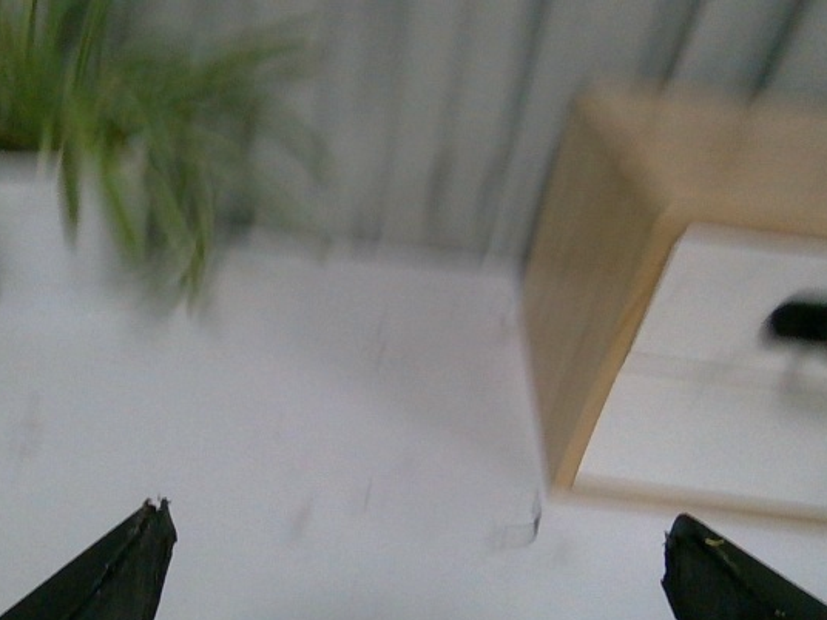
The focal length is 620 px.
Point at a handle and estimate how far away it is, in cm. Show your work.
Location: (807, 324)
Opposite edges: (805, 342), (816, 296)
Span in the image = sqrt((816 - 805)**2 + (342 - 296)**2) = 47 px
Physical span ~ 2.4 cm
Depth = focal length * physical span / span in the image = 620 * 2.4 / 47 = 31.7 cm
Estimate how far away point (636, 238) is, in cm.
31.7
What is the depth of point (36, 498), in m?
0.400
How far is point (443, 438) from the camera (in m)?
0.469
